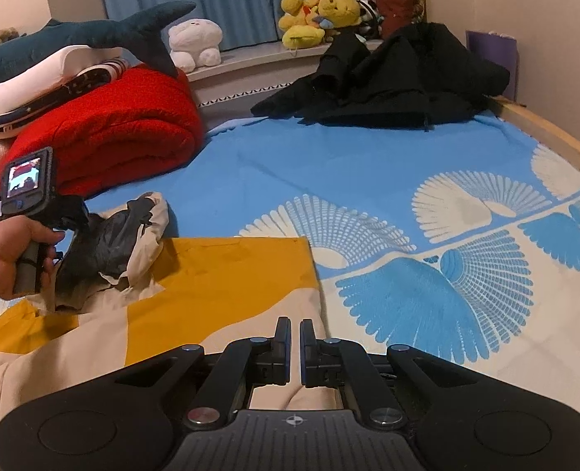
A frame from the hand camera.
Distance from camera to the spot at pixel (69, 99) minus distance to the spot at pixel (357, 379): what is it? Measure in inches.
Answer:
The difference in camera distance, the spot at pixel (69, 99) minus the spot at pixel (357, 379), is 20.3 inches.
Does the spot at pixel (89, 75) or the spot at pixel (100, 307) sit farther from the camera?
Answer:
Ranking the spot at pixel (89, 75) and the spot at pixel (100, 307) by depth, the farther comes out as the spot at pixel (89, 75).
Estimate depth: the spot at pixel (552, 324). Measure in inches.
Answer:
Judging by eye, the spot at pixel (552, 324) is 9.7 inches from the camera.
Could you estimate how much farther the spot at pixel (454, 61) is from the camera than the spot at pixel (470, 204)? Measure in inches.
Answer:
The difference in camera distance, the spot at pixel (454, 61) minus the spot at pixel (470, 204), is 6.5 inches.
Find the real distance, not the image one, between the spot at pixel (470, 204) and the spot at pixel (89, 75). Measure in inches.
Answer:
The estimated distance from the spot at pixel (89, 75) to the spot at pixel (470, 204) is 34.5 inches.
